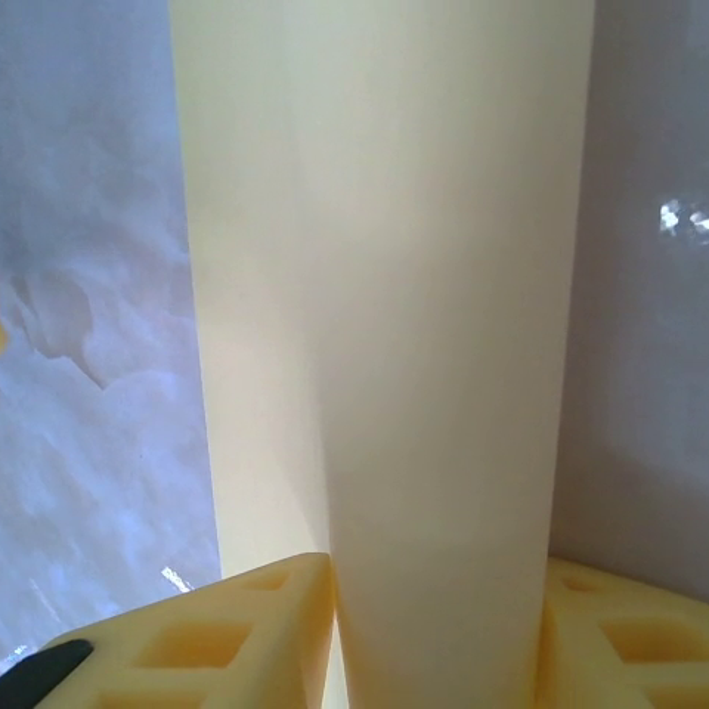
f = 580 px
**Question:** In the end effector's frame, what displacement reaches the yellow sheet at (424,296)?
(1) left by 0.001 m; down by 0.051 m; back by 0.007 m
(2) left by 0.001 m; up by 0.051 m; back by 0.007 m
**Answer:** 2

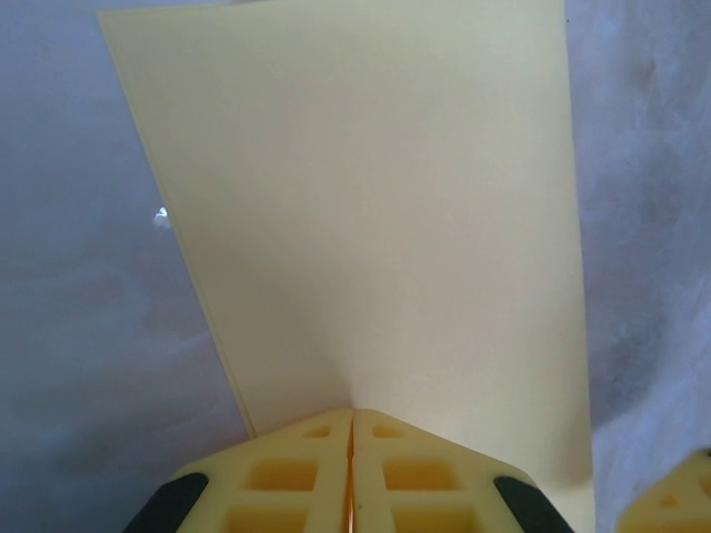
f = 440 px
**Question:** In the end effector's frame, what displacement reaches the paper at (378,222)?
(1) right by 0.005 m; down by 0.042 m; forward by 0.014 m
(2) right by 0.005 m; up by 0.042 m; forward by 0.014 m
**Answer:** 2

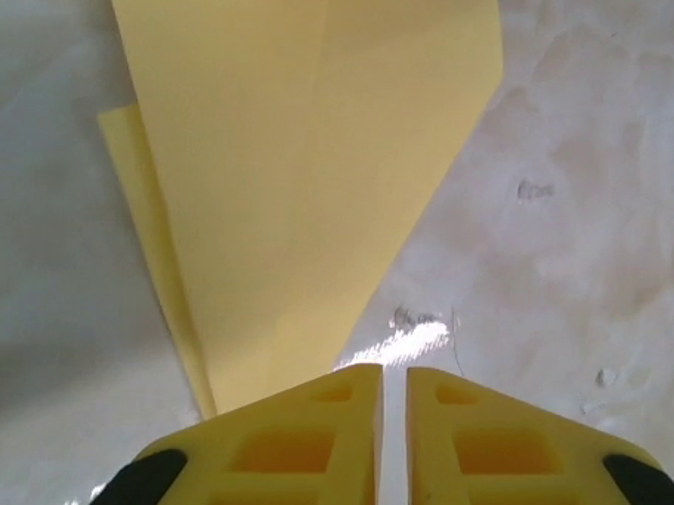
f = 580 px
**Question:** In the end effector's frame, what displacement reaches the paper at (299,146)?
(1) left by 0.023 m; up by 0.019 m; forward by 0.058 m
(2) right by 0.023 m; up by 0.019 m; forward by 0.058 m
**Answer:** 1

